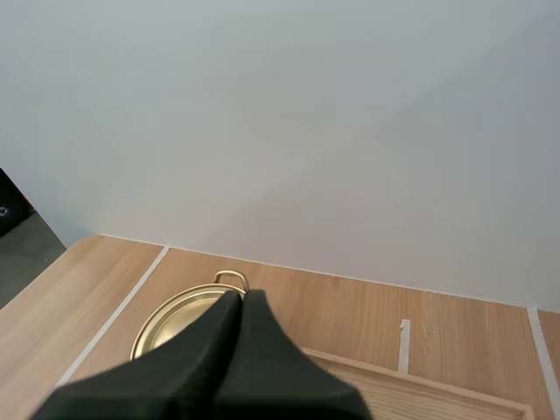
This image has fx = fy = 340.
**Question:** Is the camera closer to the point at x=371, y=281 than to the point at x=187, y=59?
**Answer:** no

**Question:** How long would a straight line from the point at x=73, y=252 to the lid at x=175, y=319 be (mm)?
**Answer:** ~388 mm

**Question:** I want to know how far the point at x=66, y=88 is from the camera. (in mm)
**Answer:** ~478 mm

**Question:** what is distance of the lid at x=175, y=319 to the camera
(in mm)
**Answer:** ~444 mm

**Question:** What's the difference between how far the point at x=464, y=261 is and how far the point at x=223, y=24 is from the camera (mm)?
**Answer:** ~106 mm

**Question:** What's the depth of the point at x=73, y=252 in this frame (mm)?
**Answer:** ~694 mm

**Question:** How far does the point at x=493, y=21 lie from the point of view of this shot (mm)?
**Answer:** ~281 mm

